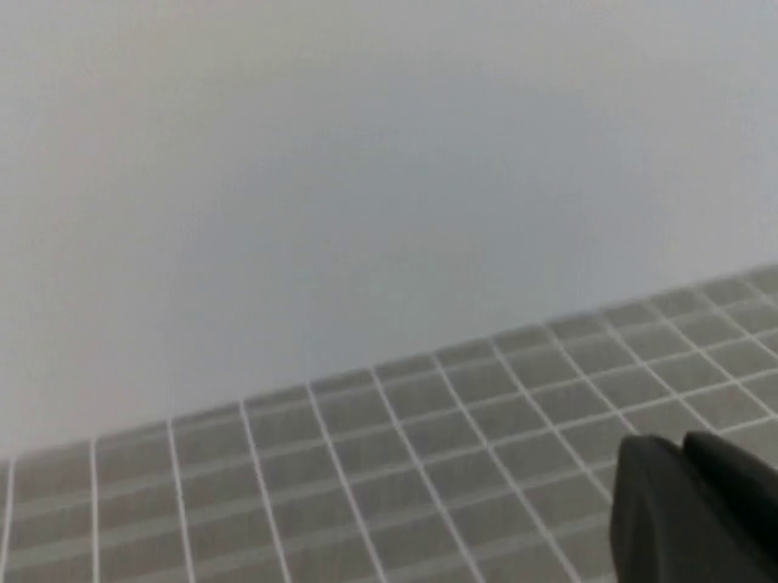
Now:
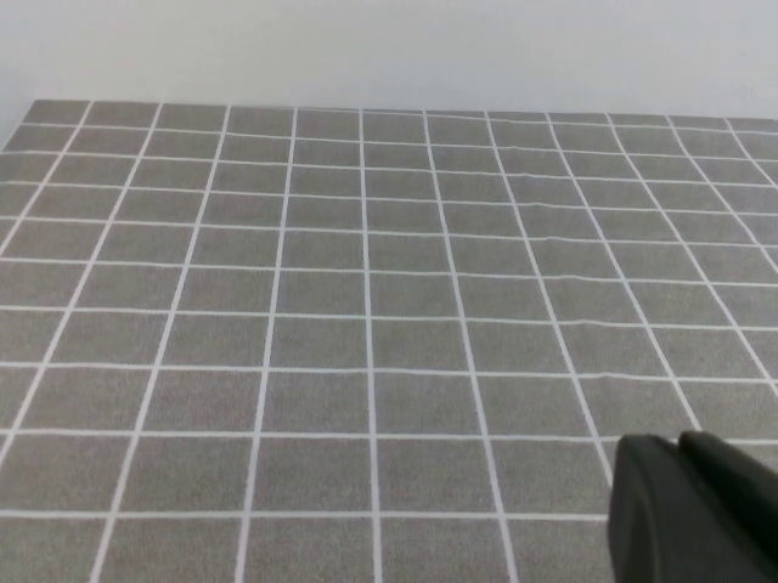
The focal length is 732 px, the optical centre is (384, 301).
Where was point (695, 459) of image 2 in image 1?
on the gripper
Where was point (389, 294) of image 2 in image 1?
out of view
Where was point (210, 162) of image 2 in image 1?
out of view
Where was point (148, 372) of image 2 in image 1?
out of view
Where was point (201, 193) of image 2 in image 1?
out of view
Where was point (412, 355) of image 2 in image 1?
out of view
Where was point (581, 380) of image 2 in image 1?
out of view
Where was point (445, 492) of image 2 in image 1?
out of view
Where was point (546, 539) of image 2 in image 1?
out of view
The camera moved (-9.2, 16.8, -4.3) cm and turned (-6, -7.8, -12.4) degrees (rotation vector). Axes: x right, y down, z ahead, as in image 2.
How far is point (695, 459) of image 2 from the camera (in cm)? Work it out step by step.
In image 1: it moves with the camera, so can't triangulate
Depth by eye ~ 9.9 cm
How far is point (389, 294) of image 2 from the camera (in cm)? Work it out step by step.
In image 1: out of view, so can't triangulate
Depth by eye ~ 38.8 cm
